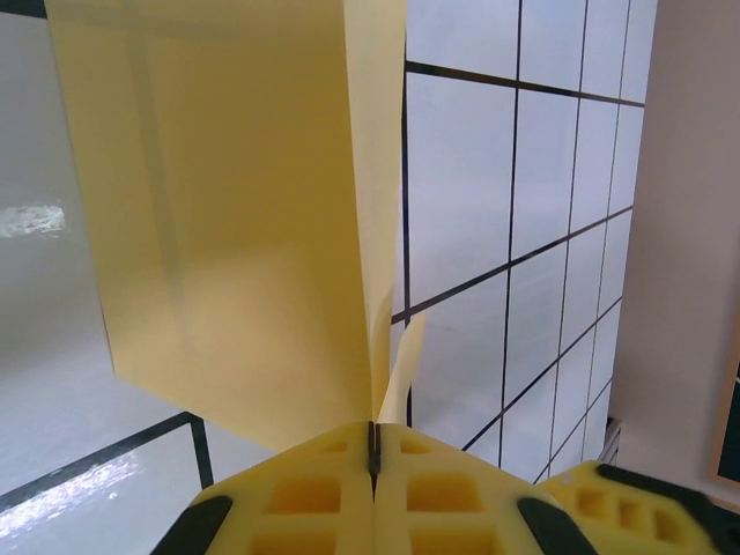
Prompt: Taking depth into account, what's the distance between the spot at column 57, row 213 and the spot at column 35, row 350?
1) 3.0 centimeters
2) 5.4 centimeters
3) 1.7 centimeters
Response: 1

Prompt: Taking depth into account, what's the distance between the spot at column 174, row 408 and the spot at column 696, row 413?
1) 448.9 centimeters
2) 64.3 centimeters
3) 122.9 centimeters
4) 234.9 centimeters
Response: 2

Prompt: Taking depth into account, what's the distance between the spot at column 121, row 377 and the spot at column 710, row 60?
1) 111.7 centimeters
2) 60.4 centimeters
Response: 2

